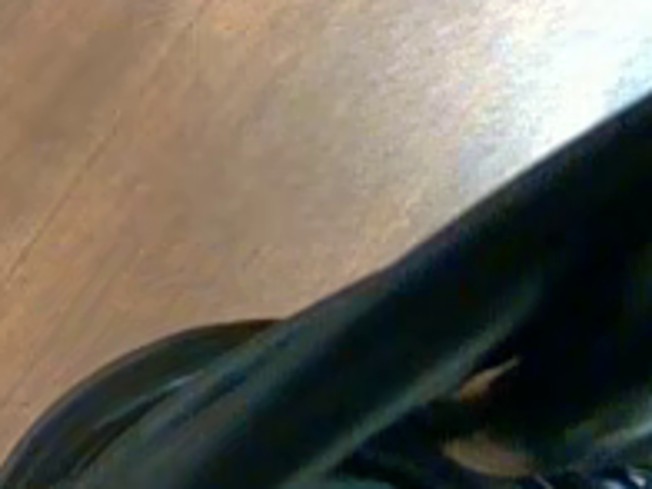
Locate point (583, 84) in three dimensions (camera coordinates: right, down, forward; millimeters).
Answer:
(92, -60, 439)

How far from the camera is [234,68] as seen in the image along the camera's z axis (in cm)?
41.5

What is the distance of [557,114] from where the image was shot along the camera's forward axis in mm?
435

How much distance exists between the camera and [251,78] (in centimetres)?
41.5

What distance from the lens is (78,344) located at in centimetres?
38.5

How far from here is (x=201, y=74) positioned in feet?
1.352

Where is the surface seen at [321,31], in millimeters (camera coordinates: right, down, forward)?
(-3, -81, 424)

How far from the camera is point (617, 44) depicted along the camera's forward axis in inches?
17.48

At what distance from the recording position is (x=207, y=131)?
409mm

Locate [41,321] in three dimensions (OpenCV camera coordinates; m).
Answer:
(-0.102, 0.028, 0.384)

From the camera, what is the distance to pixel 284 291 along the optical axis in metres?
0.402

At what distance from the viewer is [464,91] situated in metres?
0.430
